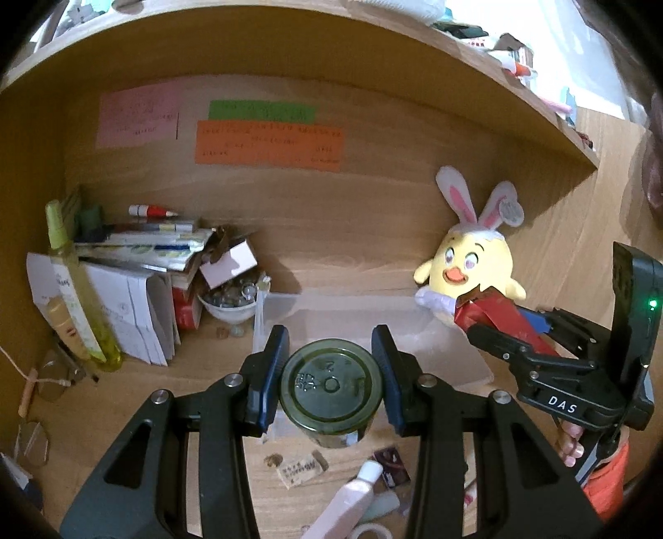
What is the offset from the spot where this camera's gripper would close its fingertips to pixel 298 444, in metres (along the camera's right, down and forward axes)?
(-0.033, 0.146, 0.085)

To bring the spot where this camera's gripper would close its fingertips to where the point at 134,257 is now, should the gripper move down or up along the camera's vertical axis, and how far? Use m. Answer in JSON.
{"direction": "up", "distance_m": 0.046}

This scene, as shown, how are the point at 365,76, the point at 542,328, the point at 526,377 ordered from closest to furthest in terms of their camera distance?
the point at 526,377 → the point at 542,328 → the point at 365,76

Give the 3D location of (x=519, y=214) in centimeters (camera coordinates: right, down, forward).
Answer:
(32.8, -9.4, 34.8)

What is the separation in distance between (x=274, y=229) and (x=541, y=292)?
453 millimetres

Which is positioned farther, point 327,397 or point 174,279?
point 174,279

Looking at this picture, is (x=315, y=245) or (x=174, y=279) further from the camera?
(x=315, y=245)

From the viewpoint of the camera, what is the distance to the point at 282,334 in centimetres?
10.5

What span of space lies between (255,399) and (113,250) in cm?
27.4

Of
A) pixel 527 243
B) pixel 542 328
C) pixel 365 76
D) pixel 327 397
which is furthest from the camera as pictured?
pixel 527 243

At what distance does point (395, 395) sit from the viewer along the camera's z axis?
7.6 centimetres

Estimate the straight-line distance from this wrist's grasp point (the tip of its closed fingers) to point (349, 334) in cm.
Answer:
24.4

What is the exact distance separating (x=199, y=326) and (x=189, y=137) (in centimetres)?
26.7

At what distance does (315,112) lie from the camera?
300 millimetres

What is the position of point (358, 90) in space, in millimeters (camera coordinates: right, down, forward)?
(39, -250, 294)

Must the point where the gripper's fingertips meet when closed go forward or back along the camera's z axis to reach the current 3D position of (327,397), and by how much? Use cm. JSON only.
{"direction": "back", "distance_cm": 4.8}

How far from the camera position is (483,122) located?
0.31 meters

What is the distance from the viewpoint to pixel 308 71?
239 mm

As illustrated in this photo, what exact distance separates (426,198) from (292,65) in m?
0.30

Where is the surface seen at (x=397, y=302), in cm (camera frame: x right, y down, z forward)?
(9.3, 4.7, 34.6)

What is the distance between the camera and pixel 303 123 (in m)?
0.30

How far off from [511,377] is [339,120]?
0.48 metres

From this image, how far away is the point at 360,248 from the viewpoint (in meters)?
0.43

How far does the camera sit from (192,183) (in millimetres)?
307

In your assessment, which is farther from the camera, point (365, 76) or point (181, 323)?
point (181, 323)

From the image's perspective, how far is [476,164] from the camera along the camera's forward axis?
39.0 centimetres

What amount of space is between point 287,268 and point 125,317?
26.3 cm
